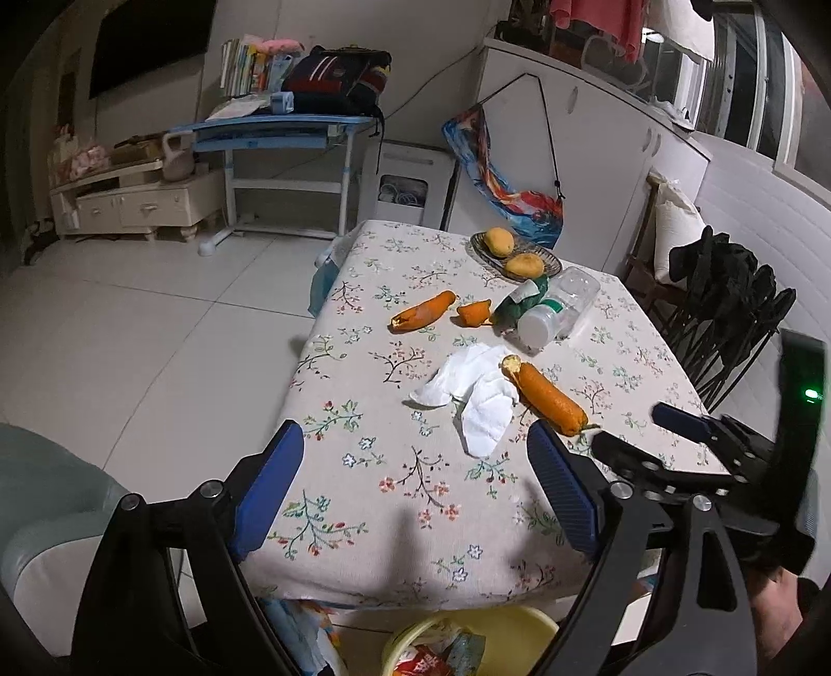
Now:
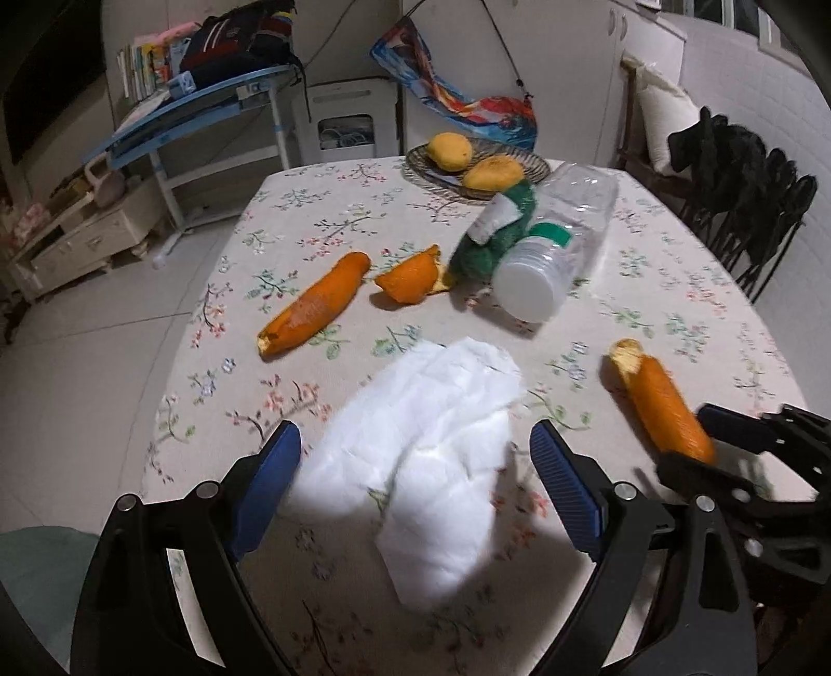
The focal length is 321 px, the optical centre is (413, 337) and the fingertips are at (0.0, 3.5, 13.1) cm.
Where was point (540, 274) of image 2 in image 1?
[544, 322]
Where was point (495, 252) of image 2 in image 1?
[522, 308]
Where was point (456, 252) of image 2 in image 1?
[500, 305]
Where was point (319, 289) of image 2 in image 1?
[429, 304]
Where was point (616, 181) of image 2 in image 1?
[601, 283]
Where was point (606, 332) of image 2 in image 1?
[573, 364]
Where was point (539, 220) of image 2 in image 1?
[547, 297]
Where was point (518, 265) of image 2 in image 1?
[533, 316]
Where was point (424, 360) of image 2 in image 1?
[482, 350]
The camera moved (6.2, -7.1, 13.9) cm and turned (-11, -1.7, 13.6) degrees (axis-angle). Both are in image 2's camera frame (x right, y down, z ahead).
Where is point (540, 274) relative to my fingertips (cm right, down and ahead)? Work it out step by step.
Match in image 1: (544, 322)
Lens distortion: small
With the camera's turn undone = (544, 322) rotated by (11, 1.7, -13.6) degrees = (545, 225)
Disparity in y = 225 - 274 = -49 px
Pixels from centre = 225 - 337 = -112 px
Depth = (focal length · move down - pixels from centre · move ahead) / disparity = (321 · (-7.1) - (-112) · 13.9) / (-49) = (-2279.1 - (-1556.8)) / (-49) = -722.3 / (-49) = 14.7 cm
Right of the camera ≈ 6.3 cm
Down from the camera ≈ -3.1 cm
From the fingertips = (right, down, depth) - fingertips = (6.3, -3.1, 14.7) - (0.0, 3.5, 13.1) = (6.3, -6.6, 1.6) cm
Between the fingers? no
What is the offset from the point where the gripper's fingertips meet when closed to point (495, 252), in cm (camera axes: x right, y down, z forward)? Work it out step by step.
Match in image 1: (522, 308)
Lens distortion: small
With the camera's turn undone = (522, 308) rotated by (11, 1.7, -13.6) degrees = (520, 216)
Disparity in y = 216 - 252 = -36 px
Pixels from centre = 216 - 337 = -121 px
Depth = (focal length · move down - pixels from centre · move ahead) / disparity = (321 · (-7.1) - (-121) · 13.9) / (-36) = (-2279.1 - (-1681.9)) / (-36) = -597.2 / (-36) = 16.6 cm
Right of the camera ≈ 4.5 cm
Down from the camera ≈ -4.7 cm
From the fingertips = (right, down, depth) - fingertips = (4.5, -4.7, 16.6) - (0.0, 3.5, 13.1) = (4.5, -8.2, 3.5) cm
Between the fingers? no
